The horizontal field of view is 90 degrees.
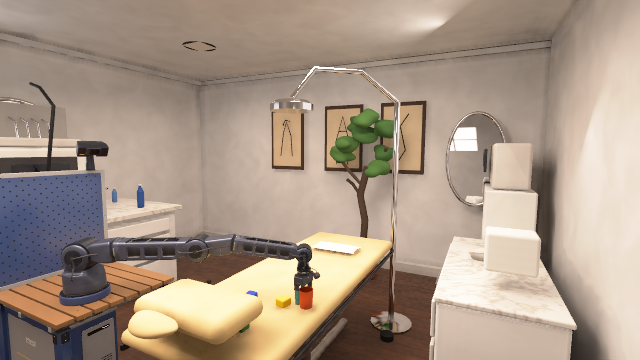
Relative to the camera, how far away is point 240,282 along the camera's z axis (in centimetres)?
189.5

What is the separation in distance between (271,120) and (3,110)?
2.98 metres

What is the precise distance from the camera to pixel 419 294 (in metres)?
3.49

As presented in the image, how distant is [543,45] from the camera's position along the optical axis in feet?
10.98

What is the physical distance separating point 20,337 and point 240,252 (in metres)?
1.11

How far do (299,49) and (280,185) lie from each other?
2.06 m

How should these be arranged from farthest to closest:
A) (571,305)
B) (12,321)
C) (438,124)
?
(438,124) > (571,305) > (12,321)

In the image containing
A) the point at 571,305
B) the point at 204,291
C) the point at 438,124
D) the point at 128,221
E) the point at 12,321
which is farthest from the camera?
the point at 438,124

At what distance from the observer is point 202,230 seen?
5.71 meters

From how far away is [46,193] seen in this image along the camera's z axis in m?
1.75

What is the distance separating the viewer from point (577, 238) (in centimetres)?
213.5

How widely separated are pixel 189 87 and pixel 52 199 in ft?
13.22

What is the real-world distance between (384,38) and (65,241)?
3.17 meters

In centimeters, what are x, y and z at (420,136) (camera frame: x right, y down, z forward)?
(123.0, -53.3, 395.5)

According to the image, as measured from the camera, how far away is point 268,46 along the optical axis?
3.63 metres

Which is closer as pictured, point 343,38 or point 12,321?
point 12,321

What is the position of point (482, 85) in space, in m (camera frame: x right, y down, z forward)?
(1.840, -1.070, 3.658)

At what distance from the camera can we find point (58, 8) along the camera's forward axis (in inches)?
105.59

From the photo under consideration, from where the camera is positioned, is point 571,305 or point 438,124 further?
point 438,124

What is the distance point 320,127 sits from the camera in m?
4.60

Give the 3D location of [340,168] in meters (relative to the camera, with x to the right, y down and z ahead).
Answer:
(0.284, -0.159, 4.472)

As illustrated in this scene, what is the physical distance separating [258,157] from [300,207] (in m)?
1.06

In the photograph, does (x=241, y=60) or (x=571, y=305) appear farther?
(x=241, y=60)
